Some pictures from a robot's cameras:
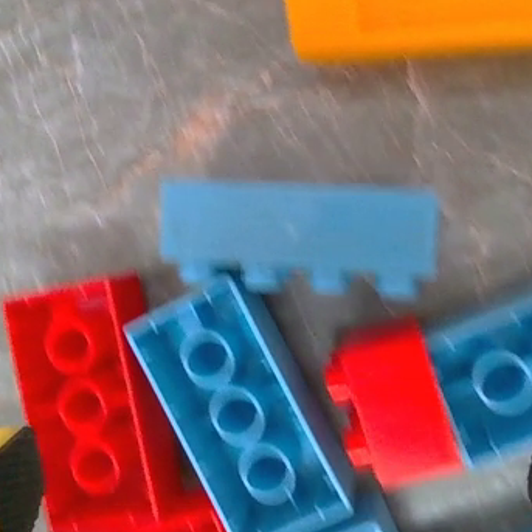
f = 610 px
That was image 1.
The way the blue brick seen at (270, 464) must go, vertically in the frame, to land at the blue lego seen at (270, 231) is up.
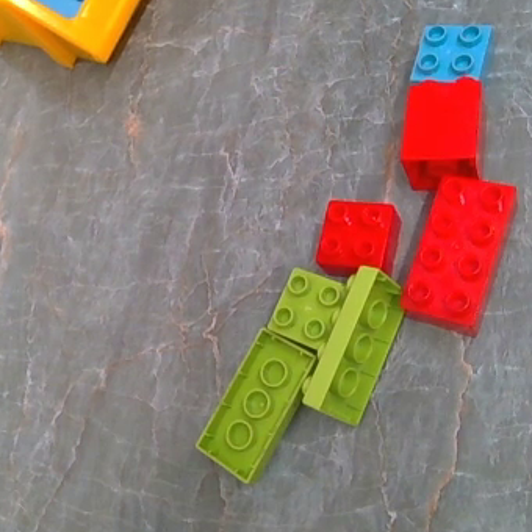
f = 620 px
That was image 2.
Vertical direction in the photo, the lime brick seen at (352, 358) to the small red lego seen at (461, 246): up.
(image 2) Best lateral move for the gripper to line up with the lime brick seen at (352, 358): right.
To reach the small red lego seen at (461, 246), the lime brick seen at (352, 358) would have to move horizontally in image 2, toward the right.
